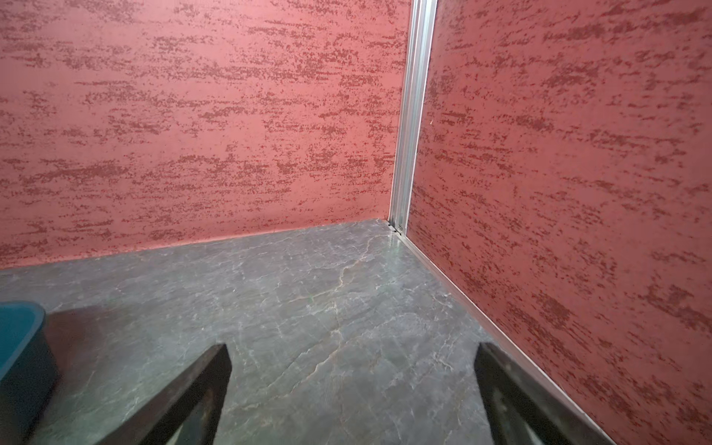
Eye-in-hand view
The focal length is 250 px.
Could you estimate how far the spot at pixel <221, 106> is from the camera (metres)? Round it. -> Approximately 0.40 meters
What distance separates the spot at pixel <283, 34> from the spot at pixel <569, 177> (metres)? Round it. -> Approximately 0.43 meters
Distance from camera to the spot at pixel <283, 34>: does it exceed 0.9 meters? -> No
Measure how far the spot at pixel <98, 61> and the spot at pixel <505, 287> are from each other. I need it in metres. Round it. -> Approximately 0.63 meters
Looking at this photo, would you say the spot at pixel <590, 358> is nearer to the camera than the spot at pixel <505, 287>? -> Yes
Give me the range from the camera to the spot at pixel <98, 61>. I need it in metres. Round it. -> Approximately 0.33 meters
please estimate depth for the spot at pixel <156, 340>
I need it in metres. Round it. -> Approximately 0.27 meters
